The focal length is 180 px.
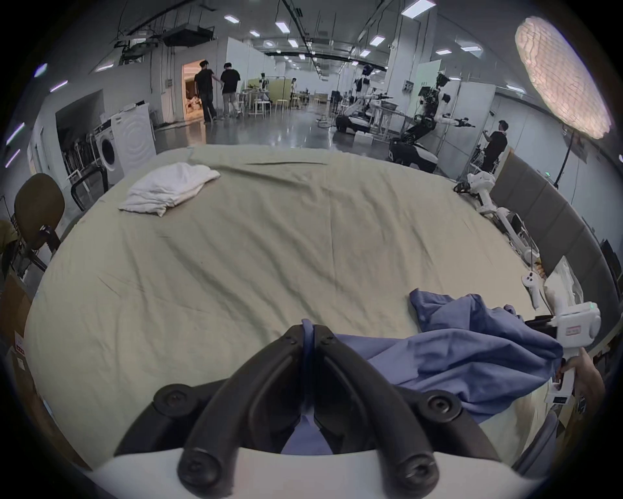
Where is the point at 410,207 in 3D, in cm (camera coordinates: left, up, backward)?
(-27.8, 12.0, -46.3)

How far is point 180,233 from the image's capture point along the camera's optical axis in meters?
0.299

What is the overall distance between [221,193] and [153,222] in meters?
0.180

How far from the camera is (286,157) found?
1.981 feet

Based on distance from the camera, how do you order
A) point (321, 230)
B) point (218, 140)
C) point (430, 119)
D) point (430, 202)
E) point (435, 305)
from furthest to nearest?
point (218, 140), point (430, 119), point (430, 202), point (321, 230), point (435, 305)

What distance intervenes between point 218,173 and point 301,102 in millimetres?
6358

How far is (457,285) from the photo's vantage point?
0.292 m

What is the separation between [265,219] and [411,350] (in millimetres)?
323

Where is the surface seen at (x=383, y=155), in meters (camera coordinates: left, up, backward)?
(-1.093, 1.451, -2.465)

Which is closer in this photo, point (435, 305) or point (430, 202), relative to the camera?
point (435, 305)

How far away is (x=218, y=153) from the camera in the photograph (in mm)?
611

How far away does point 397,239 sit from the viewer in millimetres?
357

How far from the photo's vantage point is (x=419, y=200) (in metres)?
0.508

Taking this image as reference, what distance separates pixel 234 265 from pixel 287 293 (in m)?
0.095

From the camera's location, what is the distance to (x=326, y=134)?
2.943 metres

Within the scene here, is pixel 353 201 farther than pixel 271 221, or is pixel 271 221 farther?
pixel 353 201

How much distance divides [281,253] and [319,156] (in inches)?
20.21

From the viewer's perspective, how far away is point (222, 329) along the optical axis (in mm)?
201

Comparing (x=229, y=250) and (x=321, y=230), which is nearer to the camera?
(x=229, y=250)

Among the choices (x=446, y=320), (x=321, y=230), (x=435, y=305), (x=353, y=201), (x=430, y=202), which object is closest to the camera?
(x=446, y=320)

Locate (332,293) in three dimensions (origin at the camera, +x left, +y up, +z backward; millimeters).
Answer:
(-30, -62, -258)

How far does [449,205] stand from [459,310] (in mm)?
498

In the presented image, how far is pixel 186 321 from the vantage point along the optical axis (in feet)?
0.645
